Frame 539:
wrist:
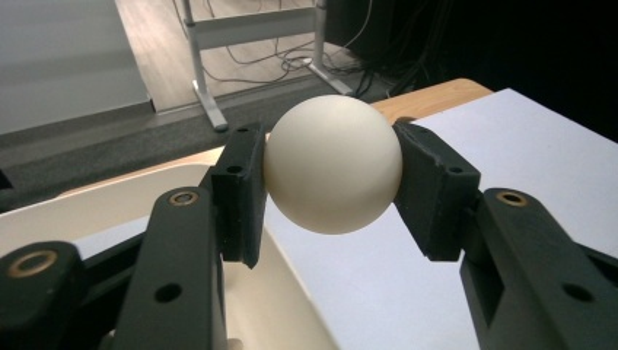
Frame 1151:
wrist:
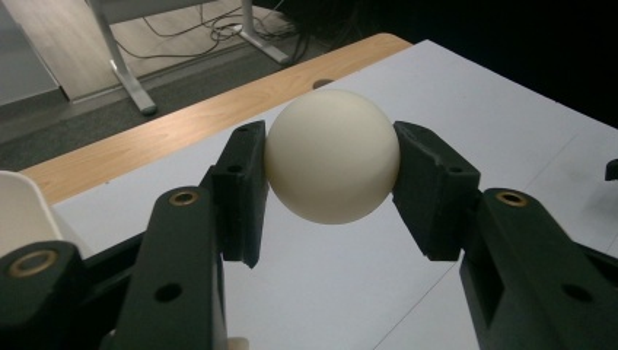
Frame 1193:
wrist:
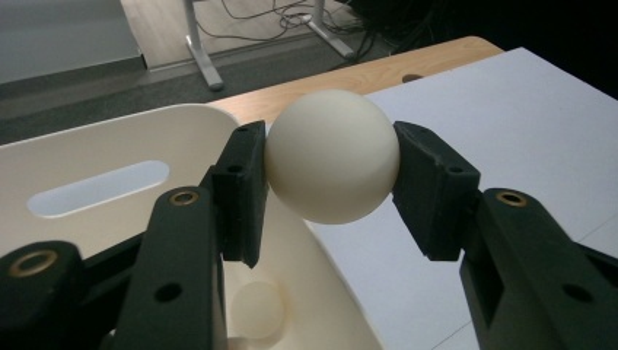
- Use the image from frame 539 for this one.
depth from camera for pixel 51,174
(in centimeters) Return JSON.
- {"value_cm": 130.5}
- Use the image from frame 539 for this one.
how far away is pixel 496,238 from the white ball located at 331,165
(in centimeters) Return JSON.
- {"value_cm": 4.7}
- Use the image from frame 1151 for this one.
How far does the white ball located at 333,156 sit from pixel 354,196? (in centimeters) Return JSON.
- {"value_cm": 1.5}
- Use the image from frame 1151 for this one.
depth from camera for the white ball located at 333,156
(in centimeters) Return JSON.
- {"value_cm": 9.7}
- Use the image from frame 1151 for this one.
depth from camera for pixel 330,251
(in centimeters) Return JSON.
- {"value_cm": 30.2}
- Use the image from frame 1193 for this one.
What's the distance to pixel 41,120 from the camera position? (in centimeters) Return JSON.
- {"value_cm": 129.8}
